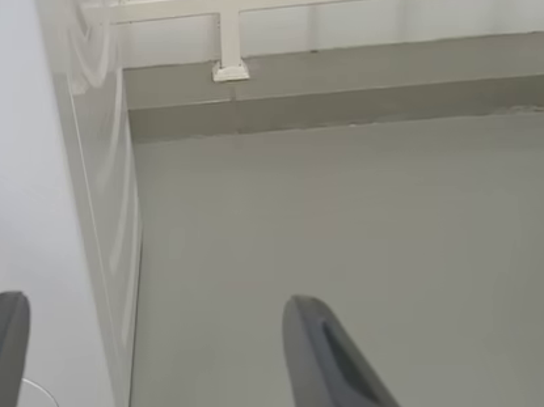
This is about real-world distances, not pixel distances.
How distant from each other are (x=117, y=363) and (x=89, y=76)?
0.854 ft

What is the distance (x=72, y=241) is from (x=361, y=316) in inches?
16.36

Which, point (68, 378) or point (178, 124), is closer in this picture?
point (68, 378)

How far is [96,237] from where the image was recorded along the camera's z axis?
50.3 centimetres

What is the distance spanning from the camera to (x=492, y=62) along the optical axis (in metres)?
1.279

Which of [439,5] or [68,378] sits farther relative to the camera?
[439,5]

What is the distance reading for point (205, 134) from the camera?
117.7 centimetres

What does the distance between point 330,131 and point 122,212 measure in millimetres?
591

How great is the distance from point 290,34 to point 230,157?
1.181 ft

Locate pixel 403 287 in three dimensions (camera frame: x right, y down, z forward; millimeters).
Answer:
(151, 101, 822)

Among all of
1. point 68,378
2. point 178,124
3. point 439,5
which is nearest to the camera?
point 68,378

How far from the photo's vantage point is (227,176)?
1.067 metres

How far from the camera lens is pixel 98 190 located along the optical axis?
1.744 ft

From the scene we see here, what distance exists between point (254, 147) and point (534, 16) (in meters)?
0.648

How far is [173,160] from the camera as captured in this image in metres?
1.122

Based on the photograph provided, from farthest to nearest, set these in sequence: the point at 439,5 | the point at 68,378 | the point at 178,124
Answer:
the point at 439,5 → the point at 178,124 → the point at 68,378

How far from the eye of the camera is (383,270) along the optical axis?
85.4cm

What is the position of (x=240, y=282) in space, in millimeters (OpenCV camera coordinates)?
(-41, 100, 827)

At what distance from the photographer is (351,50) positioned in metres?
1.367

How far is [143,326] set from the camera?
749mm

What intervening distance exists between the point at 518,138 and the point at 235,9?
0.515 metres

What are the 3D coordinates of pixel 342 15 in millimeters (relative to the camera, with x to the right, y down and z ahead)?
(134, -376, 1344)
